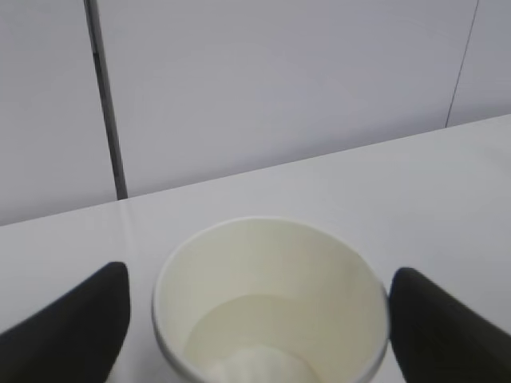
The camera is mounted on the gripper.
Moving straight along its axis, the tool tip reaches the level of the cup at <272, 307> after 0.048 m.
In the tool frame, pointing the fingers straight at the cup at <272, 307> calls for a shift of 0.005 m to the right and 0.044 m down.
